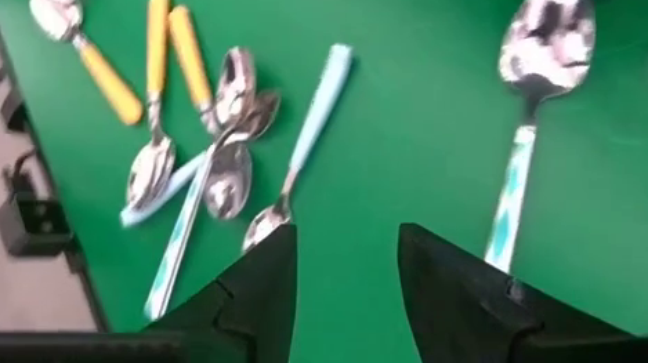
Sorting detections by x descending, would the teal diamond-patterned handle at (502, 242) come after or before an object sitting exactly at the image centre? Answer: Before.
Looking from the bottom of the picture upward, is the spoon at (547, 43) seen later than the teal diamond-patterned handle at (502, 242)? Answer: Yes.
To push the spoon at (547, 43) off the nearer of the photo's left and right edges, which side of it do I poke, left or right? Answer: Left.
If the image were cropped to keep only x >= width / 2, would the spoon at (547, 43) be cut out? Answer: No.
